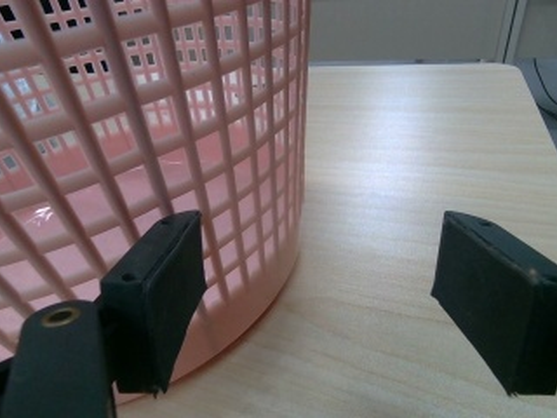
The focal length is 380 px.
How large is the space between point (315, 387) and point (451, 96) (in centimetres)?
29.7

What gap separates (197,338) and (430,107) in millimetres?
284

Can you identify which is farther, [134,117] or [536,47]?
[536,47]

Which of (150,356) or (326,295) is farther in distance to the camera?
(326,295)

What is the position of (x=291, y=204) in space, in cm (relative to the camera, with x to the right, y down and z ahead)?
(0.6, -0.2, 17.1)

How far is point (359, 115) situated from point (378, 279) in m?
0.191

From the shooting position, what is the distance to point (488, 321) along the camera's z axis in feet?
0.250

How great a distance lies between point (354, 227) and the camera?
8.61 inches

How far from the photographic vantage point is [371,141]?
0.967 feet

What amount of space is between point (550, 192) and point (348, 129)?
151mm

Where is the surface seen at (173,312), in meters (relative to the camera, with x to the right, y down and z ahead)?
(-0.021, 0.021, 0.077)

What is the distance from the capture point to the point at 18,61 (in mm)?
71

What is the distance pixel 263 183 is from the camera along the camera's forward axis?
156 millimetres

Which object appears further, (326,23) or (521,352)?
(326,23)

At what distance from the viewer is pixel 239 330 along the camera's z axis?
0.547 ft

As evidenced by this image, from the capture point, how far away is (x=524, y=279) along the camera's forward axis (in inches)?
2.59

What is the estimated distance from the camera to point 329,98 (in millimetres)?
376

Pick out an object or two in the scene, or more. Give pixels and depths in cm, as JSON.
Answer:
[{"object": "basket", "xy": [89, 129], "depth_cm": 8.3}]
